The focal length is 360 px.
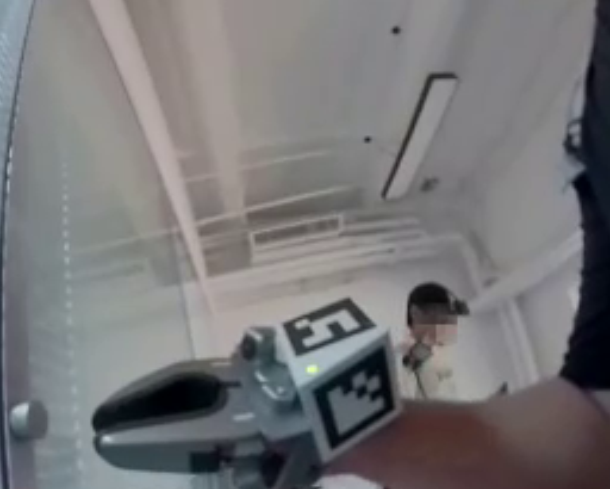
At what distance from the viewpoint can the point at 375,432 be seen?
0.808 ft

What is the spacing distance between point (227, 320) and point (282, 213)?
1.169 meters

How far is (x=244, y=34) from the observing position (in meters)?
2.249

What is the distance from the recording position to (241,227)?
360.9 cm

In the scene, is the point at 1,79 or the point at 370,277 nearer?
the point at 1,79

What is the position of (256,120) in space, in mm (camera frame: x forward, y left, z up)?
(2827, 325, 934)

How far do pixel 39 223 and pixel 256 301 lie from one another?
3.399 meters

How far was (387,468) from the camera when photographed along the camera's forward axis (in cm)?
24.9

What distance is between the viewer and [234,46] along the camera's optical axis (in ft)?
7.516

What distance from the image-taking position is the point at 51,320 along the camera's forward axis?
0.949ft

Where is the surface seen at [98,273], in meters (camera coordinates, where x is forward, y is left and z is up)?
(0.476, 0.296, -0.029)

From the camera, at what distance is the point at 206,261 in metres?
3.595

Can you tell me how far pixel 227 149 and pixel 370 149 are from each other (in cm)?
122.4

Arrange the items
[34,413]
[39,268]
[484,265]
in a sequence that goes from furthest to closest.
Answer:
[484,265], [39,268], [34,413]

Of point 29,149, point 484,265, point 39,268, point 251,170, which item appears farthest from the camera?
point 484,265

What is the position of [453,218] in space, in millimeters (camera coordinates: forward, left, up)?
(3947, -1501, 302)

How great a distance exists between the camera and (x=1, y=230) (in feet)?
0.814

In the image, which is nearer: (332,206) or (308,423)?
(308,423)

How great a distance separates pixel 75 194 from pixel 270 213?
3161 millimetres

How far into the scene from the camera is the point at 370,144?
3332 millimetres

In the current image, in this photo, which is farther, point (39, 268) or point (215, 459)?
point (39, 268)

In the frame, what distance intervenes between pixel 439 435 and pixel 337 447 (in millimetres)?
104

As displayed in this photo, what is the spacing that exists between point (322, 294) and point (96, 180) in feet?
10.756
